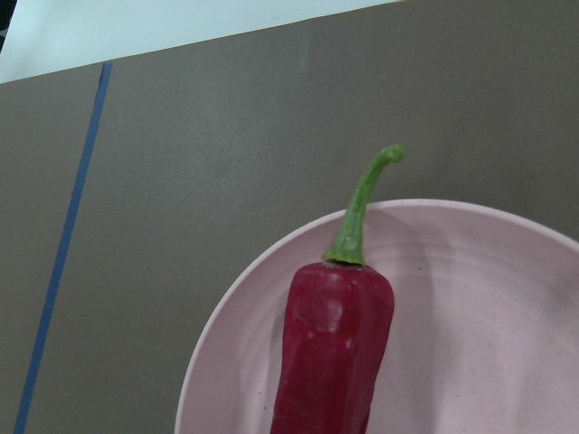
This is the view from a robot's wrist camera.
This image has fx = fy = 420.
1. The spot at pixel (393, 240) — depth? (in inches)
7 inches.
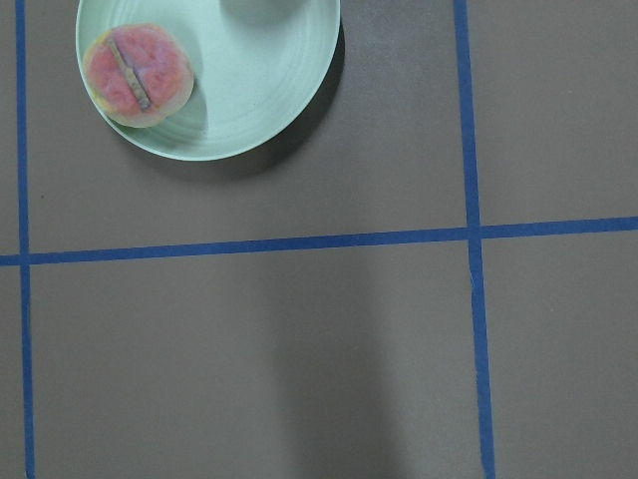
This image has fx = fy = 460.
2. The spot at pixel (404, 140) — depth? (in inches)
15 inches.
